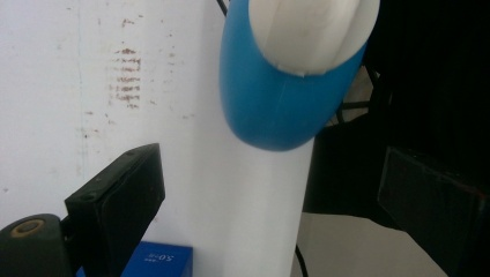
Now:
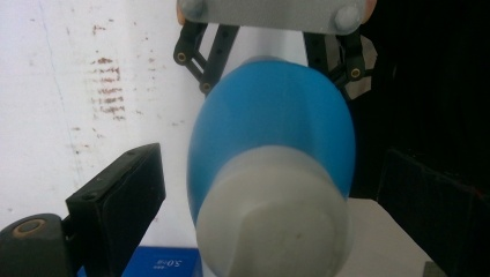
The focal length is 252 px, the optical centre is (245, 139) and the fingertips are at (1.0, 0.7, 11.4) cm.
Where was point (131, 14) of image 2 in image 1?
[160, 12]
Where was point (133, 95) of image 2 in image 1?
[149, 85]
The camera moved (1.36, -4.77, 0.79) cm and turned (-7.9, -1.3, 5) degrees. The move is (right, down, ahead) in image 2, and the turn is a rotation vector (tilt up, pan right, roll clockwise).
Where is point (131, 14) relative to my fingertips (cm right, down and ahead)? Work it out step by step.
In image 1: (160, 12)
Lens distortion: small
Without the rotation = (160, 12) rotated by (7.9, 1.3, -5) degrees = (147, -25)
Disparity in y = -25 - 14 = -39 px
Pixels from centre = -25 - 139 = -164 px
Depth = (focal length * move down - pixels from centre * move ahead) / disparity = (252 * (-4.77) - (-164) * 0.79) / (-39) = (-1202.04 - (-129.56)) / (-39) = -1072.48 / (-39) = 27.5 cm
Right of the camera ≈ -12.6 cm
Down from the camera ≈ -13.9 cm
From the fingertips = (right, down, depth) - fingertips = (-12.6, -13.9, 27.5) - (1.0, 0.7, 11.4) = (-13.6, -14.6, 16.1) cm
Between the fingers? no
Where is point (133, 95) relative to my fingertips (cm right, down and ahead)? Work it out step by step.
In image 1: (149, 85)
Lens distortion: small
Without the rotation = (149, 85) rotated by (7.9, 1.3, -5) degrees = (146, 57)
Disparity in y = 57 - 95 = -38 px
Pixels from centre = 57 - 139 = -82 px
Depth = (focal length * move down - pixels from centre * move ahead) / disparity = (252 * (-4.77) - (-82) * 0.79) / (-38) = (-1202.04 - (-64.78)) / (-38) = -1137.26 / (-38) = 29.9 cm
Right of the camera = (x - centre x) * depth / focal length = (133 - 245) * 29.9 / 252 = -13.3 cm
Down from the camera = (y - centre y) * depth / focal length = (95 - 139) * 29.9 / 252 = -5.2 cm
From the fingertips = (right, down, depth) - fingertips = (-13.3, -5.2, 29.9) - (1.0, 0.7, 11.4) = (-14.3, -5.9, 18.5) cm
Between the fingers? no
